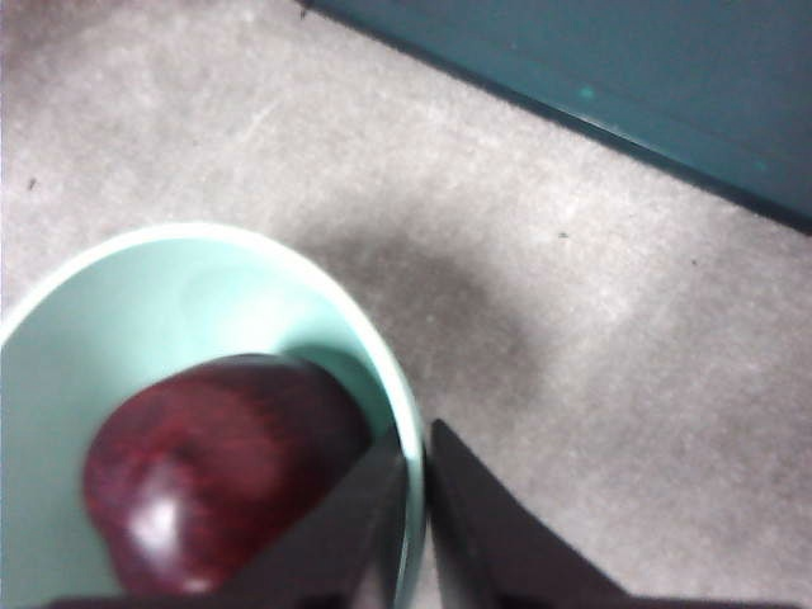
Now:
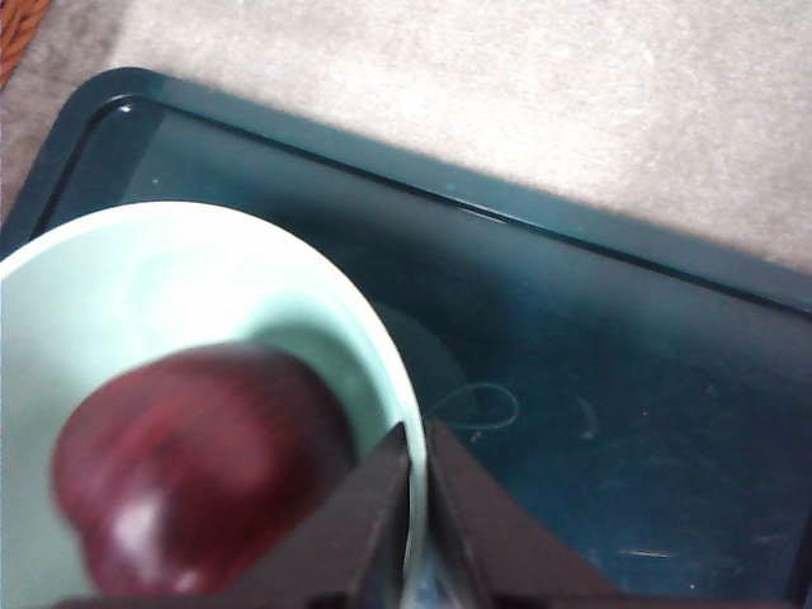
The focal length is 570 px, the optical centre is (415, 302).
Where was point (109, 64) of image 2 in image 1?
out of view
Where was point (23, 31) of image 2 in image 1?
out of view
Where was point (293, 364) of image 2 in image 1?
moved
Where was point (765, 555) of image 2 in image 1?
out of view
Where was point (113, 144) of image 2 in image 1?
out of view
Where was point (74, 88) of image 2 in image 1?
out of view
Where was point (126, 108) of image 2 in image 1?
out of view
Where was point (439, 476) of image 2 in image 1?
on the gripper
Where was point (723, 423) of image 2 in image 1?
out of view
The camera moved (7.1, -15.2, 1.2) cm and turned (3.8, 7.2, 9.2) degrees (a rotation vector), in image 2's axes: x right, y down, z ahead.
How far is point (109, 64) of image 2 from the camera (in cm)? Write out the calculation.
Match in image 1: out of view, so can't triangulate
Estimated depth ≈ 20.8 cm
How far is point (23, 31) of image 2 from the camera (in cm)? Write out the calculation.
Match in image 1: out of view, so can't triangulate
Estimated depth ≈ 21.0 cm
